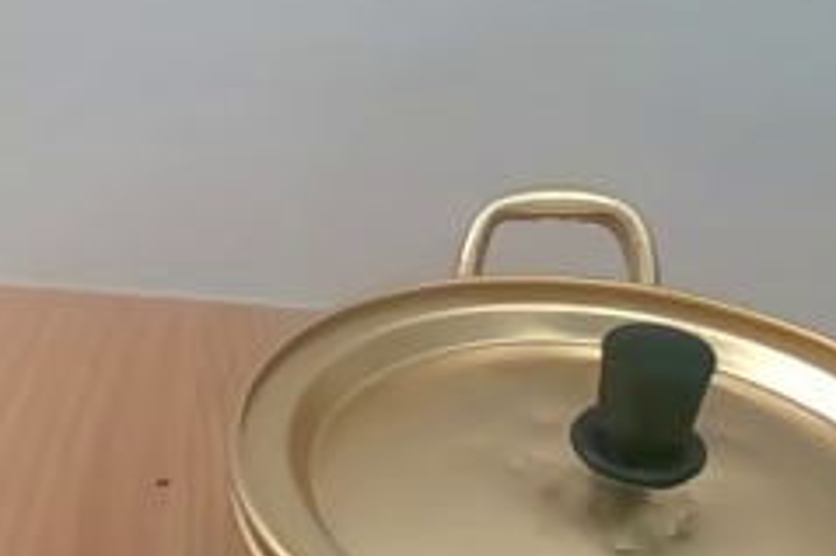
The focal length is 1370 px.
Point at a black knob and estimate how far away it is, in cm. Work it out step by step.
Position in the image: (638, 438)
Opposite edges: (634, 485), (651, 325)
Size in pixels = √((651 - 634)² + (485 - 325)²) = 161 px
Actual size ≈ 3.3 cm
Depth = focal length × actual size / size in pixels = 1370 × 3.3 / 161 = 28.1 cm
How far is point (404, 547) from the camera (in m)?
0.263
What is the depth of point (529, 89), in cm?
45.6
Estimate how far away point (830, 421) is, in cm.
31.8
